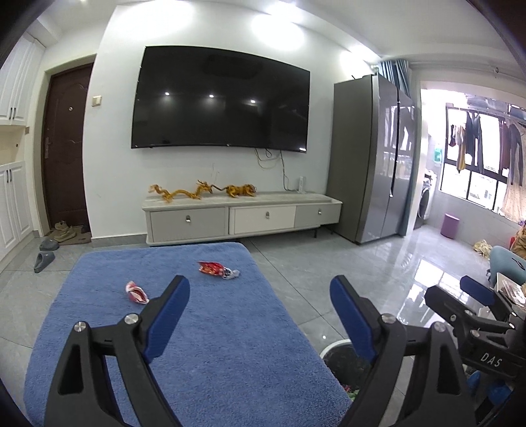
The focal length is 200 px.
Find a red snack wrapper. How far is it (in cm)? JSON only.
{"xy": [214, 269], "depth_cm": 49.9}
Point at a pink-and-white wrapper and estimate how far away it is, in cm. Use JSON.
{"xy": [137, 295], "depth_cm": 36.5}
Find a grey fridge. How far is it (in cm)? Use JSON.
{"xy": [373, 116], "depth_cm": 148.1}
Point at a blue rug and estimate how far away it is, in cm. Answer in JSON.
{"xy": [236, 364], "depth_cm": 27.3}
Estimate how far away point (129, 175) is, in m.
1.343
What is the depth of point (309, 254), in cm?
167.7
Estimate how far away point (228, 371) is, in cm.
25.6
